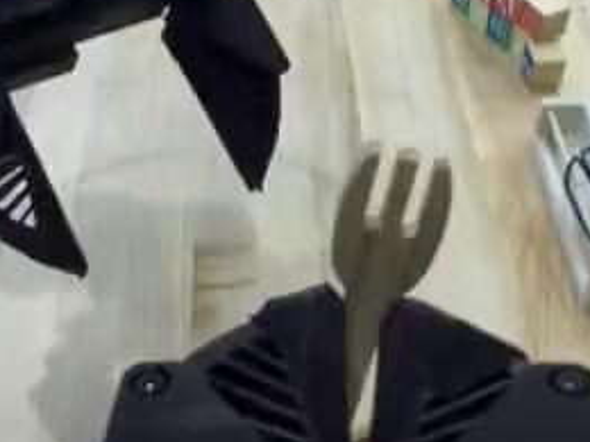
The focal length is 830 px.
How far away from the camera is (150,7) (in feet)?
1.345

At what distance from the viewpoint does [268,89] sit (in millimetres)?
432

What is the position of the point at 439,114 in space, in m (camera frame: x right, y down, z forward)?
(0.125, -0.092, 0.713)

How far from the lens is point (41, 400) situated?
0.529 meters

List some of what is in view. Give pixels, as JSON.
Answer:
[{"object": "wooden fork", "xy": [382, 259]}]

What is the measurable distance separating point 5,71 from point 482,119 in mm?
431

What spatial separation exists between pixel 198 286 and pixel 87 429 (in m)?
0.126

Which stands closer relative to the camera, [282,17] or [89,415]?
[89,415]

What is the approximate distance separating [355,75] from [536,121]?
0.543ft

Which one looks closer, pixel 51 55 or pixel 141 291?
pixel 51 55

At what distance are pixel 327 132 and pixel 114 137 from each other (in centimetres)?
17.5

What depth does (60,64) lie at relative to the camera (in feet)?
1.372

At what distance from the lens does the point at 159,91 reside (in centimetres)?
73.5

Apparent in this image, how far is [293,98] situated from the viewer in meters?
0.727

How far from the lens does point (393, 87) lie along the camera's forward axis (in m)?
0.740

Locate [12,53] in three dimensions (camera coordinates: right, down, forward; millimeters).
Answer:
(-127, -76, 389)

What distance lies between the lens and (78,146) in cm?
68.7

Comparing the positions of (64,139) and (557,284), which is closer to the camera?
(557,284)
